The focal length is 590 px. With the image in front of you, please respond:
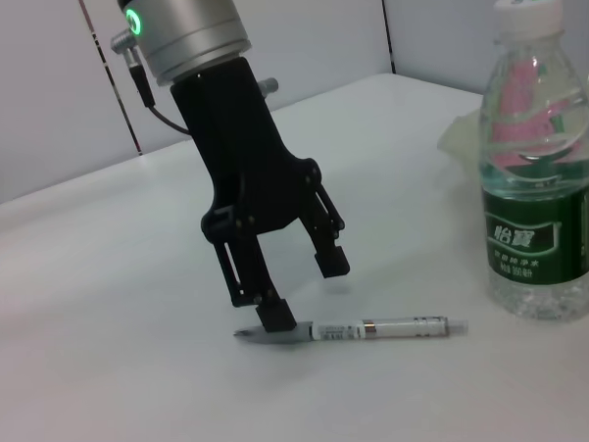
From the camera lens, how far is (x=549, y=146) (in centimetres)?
29.8

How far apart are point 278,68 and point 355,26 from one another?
0.130 metres

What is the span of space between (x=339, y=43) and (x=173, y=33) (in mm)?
614

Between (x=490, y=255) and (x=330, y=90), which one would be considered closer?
(x=490, y=255)

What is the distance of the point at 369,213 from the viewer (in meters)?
0.523

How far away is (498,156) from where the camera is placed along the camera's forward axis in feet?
1.028

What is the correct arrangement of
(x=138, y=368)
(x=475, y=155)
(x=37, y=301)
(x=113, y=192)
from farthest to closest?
(x=113, y=192) → (x=37, y=301) → (x=475, y=155) → (x=138, y=368)

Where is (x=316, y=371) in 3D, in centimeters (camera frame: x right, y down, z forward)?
(1.3, 9.0, 35.6)

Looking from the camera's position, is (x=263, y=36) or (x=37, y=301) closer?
(x=37, y=301)

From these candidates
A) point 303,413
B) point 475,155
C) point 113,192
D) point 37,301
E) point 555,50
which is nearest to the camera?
point 555,50

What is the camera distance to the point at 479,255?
0.426 m

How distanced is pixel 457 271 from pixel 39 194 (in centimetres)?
57.2

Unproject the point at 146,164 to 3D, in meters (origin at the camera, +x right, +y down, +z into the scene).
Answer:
(-0.195, -0.075, 0.788)

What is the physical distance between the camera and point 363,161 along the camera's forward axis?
0.632m

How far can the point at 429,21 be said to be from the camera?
0.781m

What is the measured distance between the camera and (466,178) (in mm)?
539

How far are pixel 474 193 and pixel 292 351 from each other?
0.759 feet

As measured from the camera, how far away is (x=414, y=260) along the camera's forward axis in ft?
1.443

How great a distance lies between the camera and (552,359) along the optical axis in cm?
32.3

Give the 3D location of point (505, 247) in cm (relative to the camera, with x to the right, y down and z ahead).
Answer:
(11.9, 1.5, 33.6)

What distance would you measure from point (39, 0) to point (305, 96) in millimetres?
370

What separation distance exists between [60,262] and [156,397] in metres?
0.258

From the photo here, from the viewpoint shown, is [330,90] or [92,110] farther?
[330,90]
